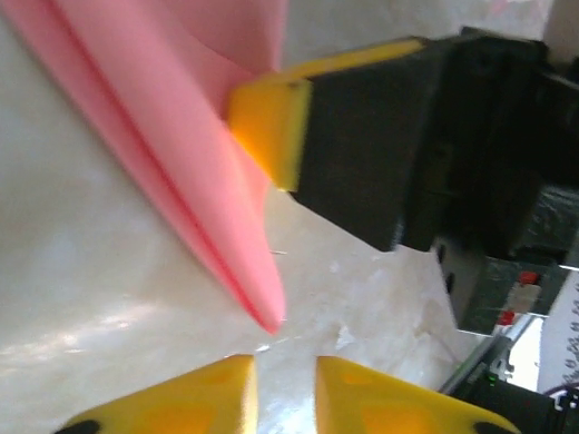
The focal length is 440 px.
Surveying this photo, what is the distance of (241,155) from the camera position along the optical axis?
0.156 m

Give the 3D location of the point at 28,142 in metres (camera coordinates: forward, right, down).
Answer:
(0.105, -0.064, -0.018)

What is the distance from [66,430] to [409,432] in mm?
54

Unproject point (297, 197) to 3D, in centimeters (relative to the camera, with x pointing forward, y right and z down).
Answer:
(13.2, 0.2, -0.6)

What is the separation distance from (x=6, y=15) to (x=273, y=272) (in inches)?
4.75

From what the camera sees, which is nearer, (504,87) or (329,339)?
(504,87)

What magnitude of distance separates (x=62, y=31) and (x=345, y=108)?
0.075 meters

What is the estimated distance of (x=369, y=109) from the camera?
0.117 m

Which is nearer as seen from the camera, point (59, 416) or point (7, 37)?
point (7, 37)

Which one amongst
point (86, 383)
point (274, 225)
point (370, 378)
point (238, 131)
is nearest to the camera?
point (370, 378)

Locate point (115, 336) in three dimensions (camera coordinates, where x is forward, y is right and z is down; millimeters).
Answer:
(130, -52, 36)

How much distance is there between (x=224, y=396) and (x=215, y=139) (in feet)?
0.305

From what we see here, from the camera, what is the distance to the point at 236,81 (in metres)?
0.152

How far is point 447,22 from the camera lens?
273 millimetres

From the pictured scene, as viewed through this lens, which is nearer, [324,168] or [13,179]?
[13,179]

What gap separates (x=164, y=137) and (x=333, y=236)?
0.340 ft

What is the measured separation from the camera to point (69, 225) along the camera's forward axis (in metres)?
0.116

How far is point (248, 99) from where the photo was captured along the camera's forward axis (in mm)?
137

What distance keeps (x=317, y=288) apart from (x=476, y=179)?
0.101 metres

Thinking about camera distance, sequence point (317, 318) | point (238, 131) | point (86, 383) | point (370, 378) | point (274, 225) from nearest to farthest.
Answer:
point (370, 378)
point (86, 383)
point (238, 131)
point (274, 225)
point (317, 318)

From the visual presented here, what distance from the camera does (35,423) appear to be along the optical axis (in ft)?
0.378

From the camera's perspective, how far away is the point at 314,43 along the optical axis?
181mm

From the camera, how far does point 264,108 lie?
0.429 ft
